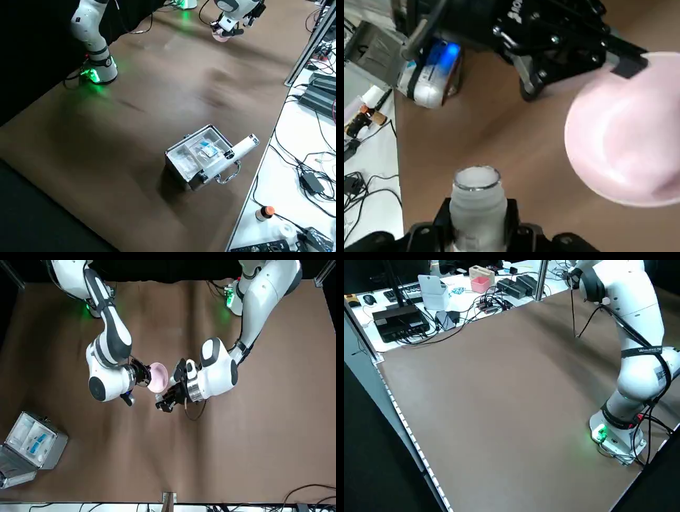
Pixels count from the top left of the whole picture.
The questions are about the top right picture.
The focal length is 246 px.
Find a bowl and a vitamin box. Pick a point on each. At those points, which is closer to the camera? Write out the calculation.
Bowl: at (635, 143), depth ≈ 28.5 cm
Vitamin box: at (477, 226), depth ≈ 12.4 cm
Comparison: 12.4 < 28.5
Closer: vitamin box
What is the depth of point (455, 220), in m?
0.13
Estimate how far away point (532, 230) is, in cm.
10.9
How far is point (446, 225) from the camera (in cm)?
12.2
